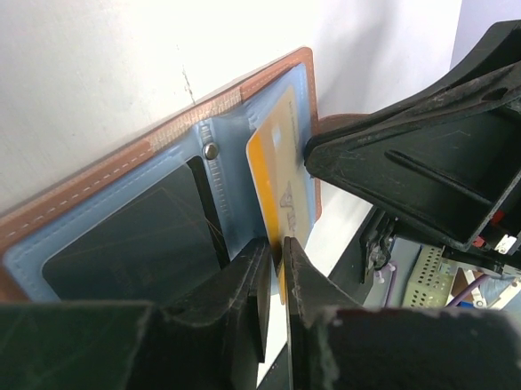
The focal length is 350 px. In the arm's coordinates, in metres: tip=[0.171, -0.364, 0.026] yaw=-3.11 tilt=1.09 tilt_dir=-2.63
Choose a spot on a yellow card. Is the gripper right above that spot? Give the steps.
Yellow card: pixel (283, 176)
Where the gripper would land: (256, 233)
Offset right in the picture ≈ 0.011 m
Offset up in the picture ≈ 0.025 m
Picture right, in the arm's axes = (cos(yaw), sin(yaw)) = (cos(-3.11), sin(-3.11)) = (-1.000, -0.032)
Picture up, in the arm's axes = (-sin(yaw), cos(yaw)) = (0.032, -1.000)
Move = offset right × picture right + offset up × picture up = 0.011 × (-1.000, -0.032) + 0.025 × (0.032, -1.000) = (-0.010, -0.025) m
New position = tip + move = (0.171, -0.364) + (-0.010, -0.025) = (0.161, -0.389) m
Length of the move = √((-0.010)² + (-0.025)²) = 0.027 m
Lined up (within 0.02 m)? 0.027 ≥ 0.02, so no
